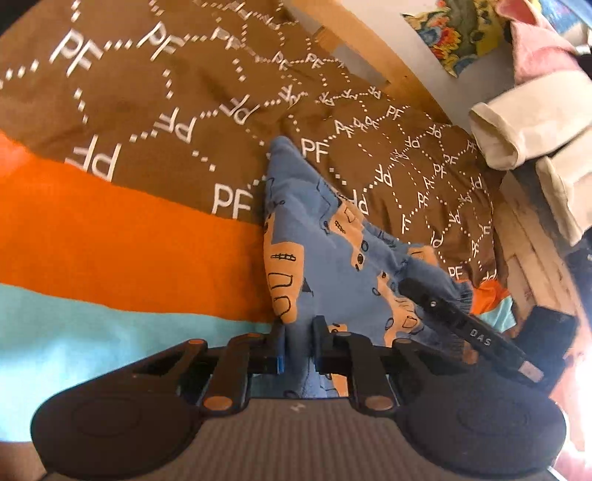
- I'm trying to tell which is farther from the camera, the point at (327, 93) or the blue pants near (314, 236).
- Looking at the point at (327, 93) and the blue pants near (314, 236), the one further back is the point at (327, 93).
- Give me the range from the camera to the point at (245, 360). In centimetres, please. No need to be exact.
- The point at (245, 360) is at a depth of 8 cm.
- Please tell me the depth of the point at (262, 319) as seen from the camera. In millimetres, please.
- Looking through the camera, the point at (262, 319) is about 172 mm away.
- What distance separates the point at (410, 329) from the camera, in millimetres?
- The depth of the point at (410, 329) is 216 mm.
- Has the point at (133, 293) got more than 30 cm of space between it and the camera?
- no
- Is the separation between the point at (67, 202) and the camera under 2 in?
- no
